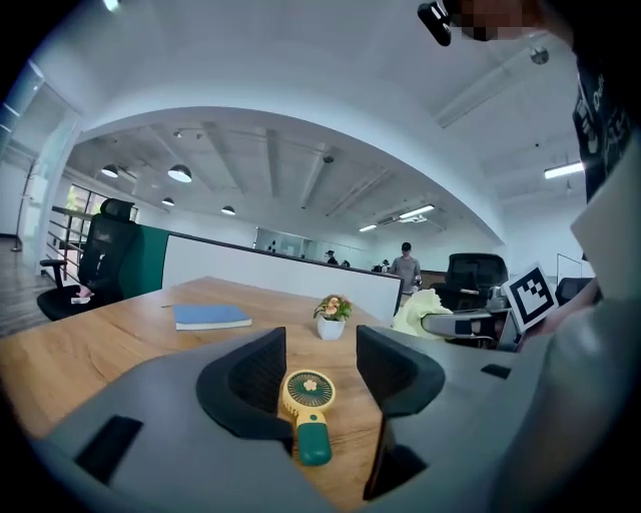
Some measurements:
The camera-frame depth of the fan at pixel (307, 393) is 18 centimeters.
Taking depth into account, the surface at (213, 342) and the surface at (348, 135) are 174 centimeters apart.
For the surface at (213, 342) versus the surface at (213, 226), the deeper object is the surface at (213, 226).
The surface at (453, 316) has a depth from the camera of 17 centimeters.
